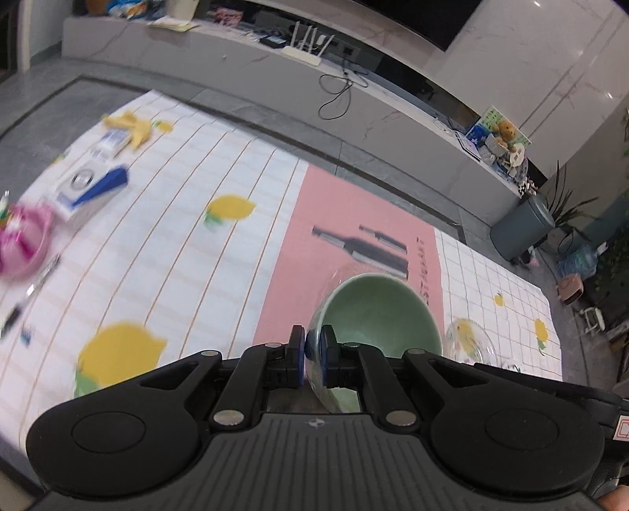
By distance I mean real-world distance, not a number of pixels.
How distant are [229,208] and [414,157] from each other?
4.194 feet

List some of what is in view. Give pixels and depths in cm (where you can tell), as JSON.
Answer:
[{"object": "cloth", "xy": [189, 243], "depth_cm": 33.9}, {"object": "grey bin", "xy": [521, 229], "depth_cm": 136.3}, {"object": "banana peel", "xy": [132, 125], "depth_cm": 37.2}, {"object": "pen", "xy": [41, 274]}, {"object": "glass dish", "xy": [470, 346]}, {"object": "pale green bowl", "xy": [374, 315], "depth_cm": 20.0}]

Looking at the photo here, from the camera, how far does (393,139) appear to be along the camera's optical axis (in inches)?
52.97

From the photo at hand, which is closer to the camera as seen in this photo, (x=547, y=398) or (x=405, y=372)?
(x=547, y=398)

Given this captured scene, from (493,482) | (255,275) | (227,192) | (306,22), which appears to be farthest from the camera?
(306,22)

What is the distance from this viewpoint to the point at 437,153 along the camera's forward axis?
134.8 centimetres

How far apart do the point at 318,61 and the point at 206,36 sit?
562 mm

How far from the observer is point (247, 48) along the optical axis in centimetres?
106.0

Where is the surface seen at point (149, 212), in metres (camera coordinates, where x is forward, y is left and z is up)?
(0.337, 0.217, 0.066)

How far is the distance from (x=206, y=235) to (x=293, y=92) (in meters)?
1.159

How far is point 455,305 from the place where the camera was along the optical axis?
18.86 inches

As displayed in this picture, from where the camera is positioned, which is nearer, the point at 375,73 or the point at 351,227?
the point at 351,227

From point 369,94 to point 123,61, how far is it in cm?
136.9

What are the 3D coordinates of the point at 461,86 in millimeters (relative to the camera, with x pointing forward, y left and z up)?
(1234, -793, 955)

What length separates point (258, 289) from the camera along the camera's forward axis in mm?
346

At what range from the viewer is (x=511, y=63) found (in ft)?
3.351

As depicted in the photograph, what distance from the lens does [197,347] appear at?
28.0 centimetres

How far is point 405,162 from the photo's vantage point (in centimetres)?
143.2
